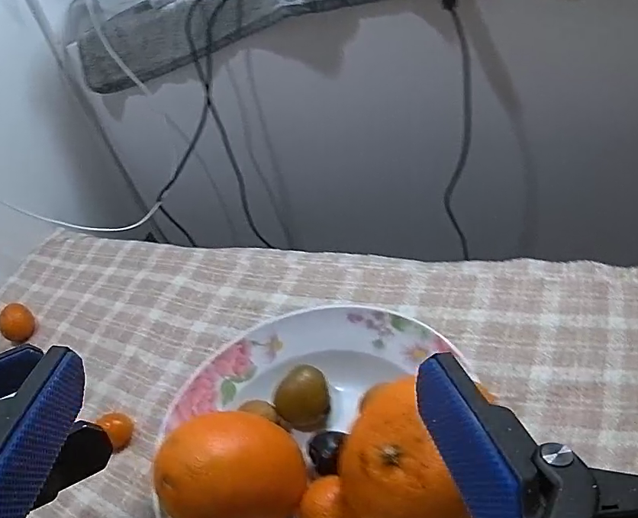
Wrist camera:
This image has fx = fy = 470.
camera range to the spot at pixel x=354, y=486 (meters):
0.173
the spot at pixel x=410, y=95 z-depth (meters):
0.414
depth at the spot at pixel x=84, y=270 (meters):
0.452
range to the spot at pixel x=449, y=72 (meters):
0.382
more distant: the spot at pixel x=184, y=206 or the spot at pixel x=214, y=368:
spot at pixel x=184, y=206
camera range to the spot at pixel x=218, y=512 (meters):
0.177
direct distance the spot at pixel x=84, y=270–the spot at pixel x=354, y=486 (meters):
0.391
